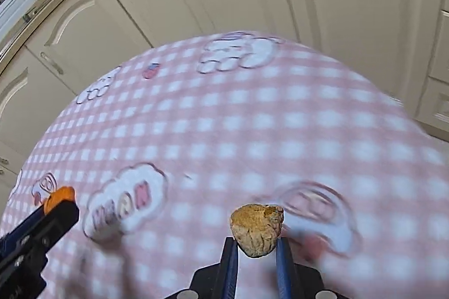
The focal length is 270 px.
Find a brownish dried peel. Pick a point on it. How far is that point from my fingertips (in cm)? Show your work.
Where the fingertips would meet: at (259, 253), depth ≈ 12.9 cm
Brownish dried peel: at (256, 225), depth ≈ 12.1 cm
Forward = object depth − fingertip depth = 12.1 − 12.9 = -0.8 cm
Right of the fingertips ≈ -0.2 cm
Down from the fingertips ≈ -1.5 cm
Total distance = √(forward² + right² + down²) = √((-0.8)² + (-0.2)² + (-1.5)²) = 1.7 cm
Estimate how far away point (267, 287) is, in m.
0.15
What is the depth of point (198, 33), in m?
0.95
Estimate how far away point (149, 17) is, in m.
0.96
